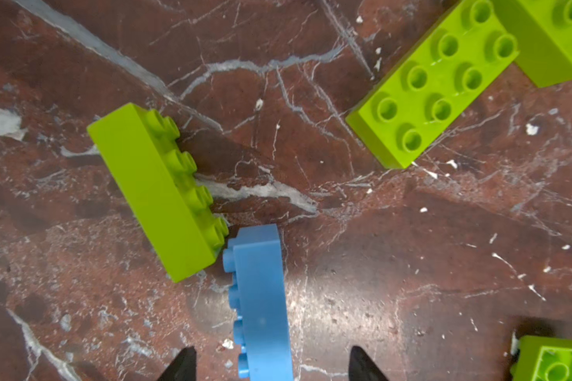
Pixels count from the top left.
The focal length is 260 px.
Would it be wrong to say the green lego at pixel 133,136 is in the right half of the picture?
Answer: Yes
Would pushing the green lego at pixel 133,136 toward the blue lego at pixel 253,259 send it rightward in this image?
Answer: Yes
To get the green brick at pixel 466,50 sliding toward the blue lego at pixel 253,259, which side of it do I hit, left or right, camera view?
Answer: Right
Would the NumPy slice img[:, :img.shape[1] // 2] include the green brick at pixel 466,50?
Answer: No
